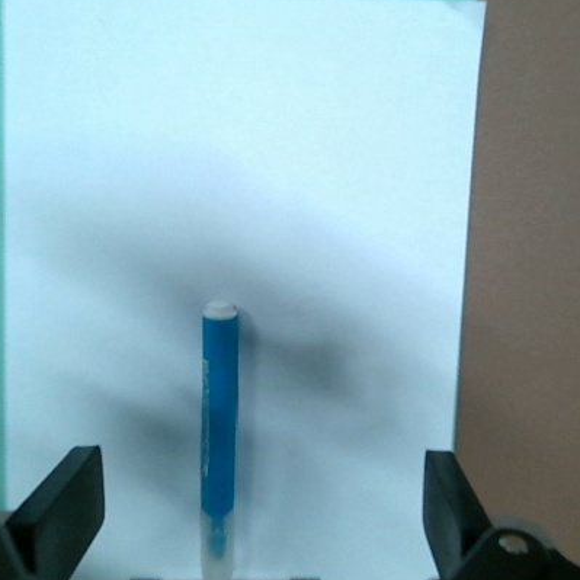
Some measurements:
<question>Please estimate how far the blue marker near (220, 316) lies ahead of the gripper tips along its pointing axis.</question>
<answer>0.092 m</answer>
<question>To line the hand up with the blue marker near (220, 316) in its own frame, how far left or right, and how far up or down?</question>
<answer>0.027 m to the left, 0.025 m up</answer>
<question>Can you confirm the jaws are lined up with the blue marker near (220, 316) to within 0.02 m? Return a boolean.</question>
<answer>false</answer>
